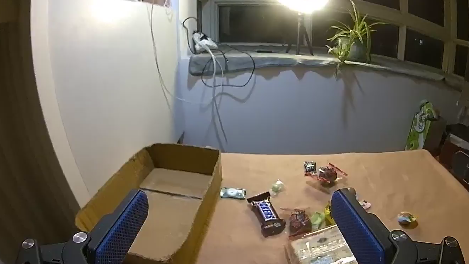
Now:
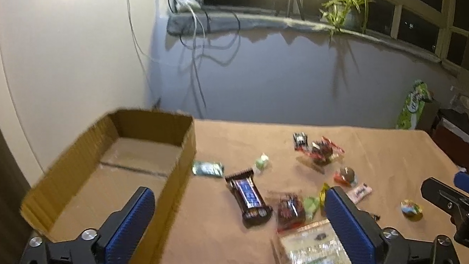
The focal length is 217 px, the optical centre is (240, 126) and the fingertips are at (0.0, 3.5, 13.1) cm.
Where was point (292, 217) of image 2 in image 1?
[300, 227]
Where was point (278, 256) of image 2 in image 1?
[289, 256]
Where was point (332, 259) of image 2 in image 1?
[331, 256]
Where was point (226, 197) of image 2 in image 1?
[248, 214]
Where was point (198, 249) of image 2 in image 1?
[225, 253]
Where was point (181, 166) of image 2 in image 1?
[211, 191]
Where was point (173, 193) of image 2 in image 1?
[206, 212]
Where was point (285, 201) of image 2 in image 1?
[295, 215]
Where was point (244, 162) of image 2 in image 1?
[263, 187]
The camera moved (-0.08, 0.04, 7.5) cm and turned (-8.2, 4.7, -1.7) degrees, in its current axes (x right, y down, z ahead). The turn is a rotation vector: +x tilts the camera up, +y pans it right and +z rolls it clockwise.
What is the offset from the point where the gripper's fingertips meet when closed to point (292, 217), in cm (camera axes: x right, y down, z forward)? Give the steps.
In image 1: (300, 227)
Lens distortion: too large to triangulate
Estimated depth ≈ 22.3 cm
Right of the camera ≈ 5.9 cm
Down from the camera ≈ 10.2 cm
From the fingertips = (right, down, depth) − fingertips = (5.9, 10.2, 22.3) − (0.0, 3.5, 13.1) = (5.9, 6.7, 9.2) cm
Between the fingers? no
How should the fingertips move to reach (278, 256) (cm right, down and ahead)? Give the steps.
In image 1: (289, 256)
Lens distortion: too large to triangulate
Estimated depth ≈ 19.2 cm
Right of the camera ≈ 4.0 cm
Down from the camera ≈ 13.3 cm
From the fingertips = (right, down, depth) − fingertips = (4.0, 13.3, 19.2) − (0.0, 3.5, 13.1) = (4.0, 9.8, 6.1) cm
Between the fingers? no
